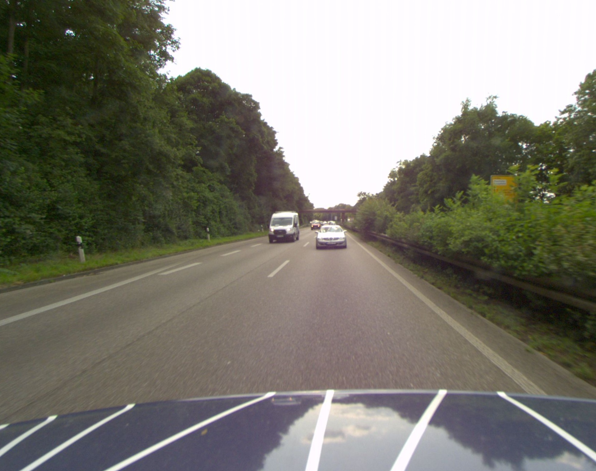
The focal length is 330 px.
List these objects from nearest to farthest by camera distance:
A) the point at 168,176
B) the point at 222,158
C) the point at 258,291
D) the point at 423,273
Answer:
the point at 258,291 → the point at 423,273 → the point at 168,176 → the point at 222,158

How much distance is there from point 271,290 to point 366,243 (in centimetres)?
1576

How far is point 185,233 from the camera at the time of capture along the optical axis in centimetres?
2555

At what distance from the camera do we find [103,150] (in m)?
18.5

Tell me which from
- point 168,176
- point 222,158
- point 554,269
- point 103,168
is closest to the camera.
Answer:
point 554,269

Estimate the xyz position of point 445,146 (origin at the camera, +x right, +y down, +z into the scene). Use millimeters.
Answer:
(19728, -11740, 41734)

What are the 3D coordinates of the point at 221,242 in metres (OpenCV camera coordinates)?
(-5.72, 0.49, 26.67)

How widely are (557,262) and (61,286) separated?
12.4m

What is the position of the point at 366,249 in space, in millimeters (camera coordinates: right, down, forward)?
(4001, 786, 18445)

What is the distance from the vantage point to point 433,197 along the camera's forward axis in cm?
5411

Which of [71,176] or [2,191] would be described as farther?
[71,176]

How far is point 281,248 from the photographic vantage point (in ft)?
69.7

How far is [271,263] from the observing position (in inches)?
551

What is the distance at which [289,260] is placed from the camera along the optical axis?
1457 cm

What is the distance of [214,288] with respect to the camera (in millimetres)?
8975

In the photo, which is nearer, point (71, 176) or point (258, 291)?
point (258, 291)

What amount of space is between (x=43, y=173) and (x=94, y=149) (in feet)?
12.1

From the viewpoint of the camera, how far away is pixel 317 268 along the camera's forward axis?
1196cm

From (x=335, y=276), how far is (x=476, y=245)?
16.4 ft

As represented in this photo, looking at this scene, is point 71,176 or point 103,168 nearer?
point 71,176

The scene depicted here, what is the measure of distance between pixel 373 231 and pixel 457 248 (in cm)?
1689

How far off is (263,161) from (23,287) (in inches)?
2213

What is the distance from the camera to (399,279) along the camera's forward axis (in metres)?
9.10
